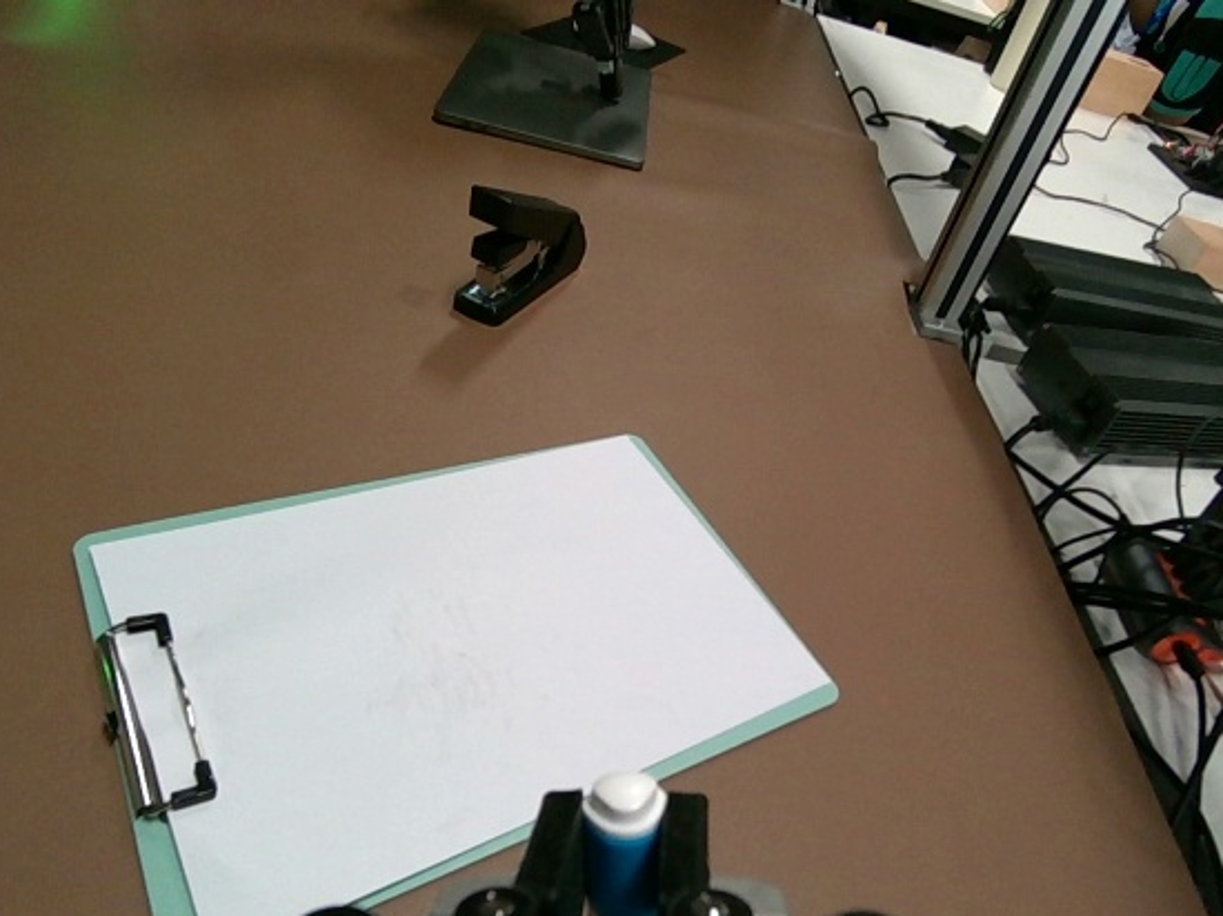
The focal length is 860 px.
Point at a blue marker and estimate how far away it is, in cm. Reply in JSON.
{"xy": [623, 810], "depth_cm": 14.0}
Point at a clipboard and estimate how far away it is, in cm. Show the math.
Location: (410, 654)
Edges: (123, 760), (719, 539)
Size in pixels = sqrt((719 - 123)^2 + (760 - 539)^2) = 636 px
True size: about 30.7 cm
Depth = focal length * true size / size in pixels = 860 * 30.7 / 636 = 41.5 cm
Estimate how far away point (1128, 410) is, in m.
0.667
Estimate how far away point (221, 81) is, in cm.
78.7
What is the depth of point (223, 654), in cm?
37.3
